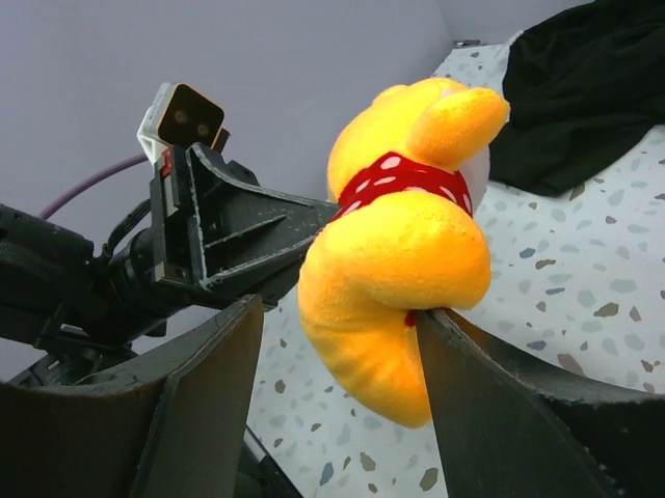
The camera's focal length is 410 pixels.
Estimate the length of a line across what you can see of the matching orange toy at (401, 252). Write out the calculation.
Real size: about 14.3 cm
Opposite edges: (363, 403), (445, 79)
Size in the image = sqrt((445 - 363)^2 + (403 - 79)^2) = 334 px
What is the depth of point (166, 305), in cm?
25.8
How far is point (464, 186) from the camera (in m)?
0.171
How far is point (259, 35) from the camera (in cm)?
55.3
